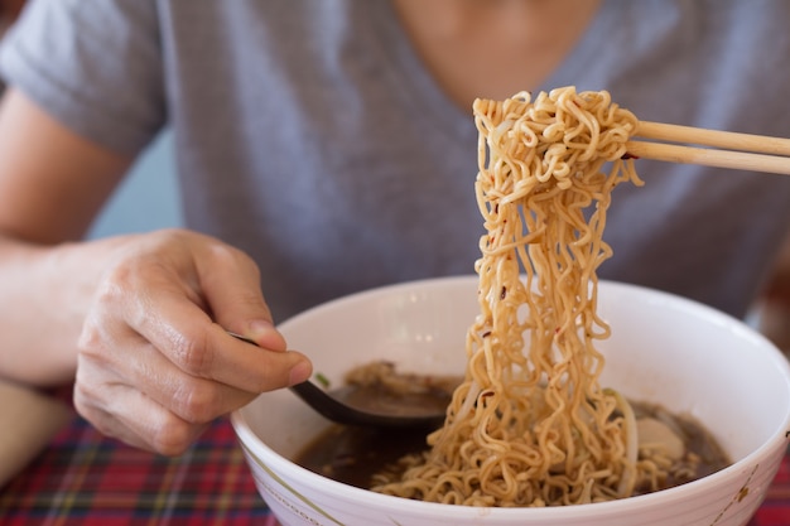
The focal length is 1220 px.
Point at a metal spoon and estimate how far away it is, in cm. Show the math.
Pixel: (374, 406)
Endpoints: (230, 333), (442, 421)
Apparent span = sqrt((442 - 230)^2 + (421 - 333)^2) = 230 px
Actual span: about 8.8 cm
Depth = focal length * actual span / apparent span = 1220 * 8.8 / 230 = 46.7 cm
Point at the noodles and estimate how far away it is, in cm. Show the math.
Pixel: (536, 318)
Endpoints: (521, 503), (559, 91)
Apparent span = sqrt((559 - 521)^2 + (503 - 91)^2) = 414 px
Actual span: about 14.9 cm
Depth = focal length * actual span / apparent span = 1220 * 14.9 / 414 = 43.9 cm
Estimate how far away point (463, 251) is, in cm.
62.0
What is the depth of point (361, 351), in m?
0.50
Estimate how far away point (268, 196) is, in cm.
62.9
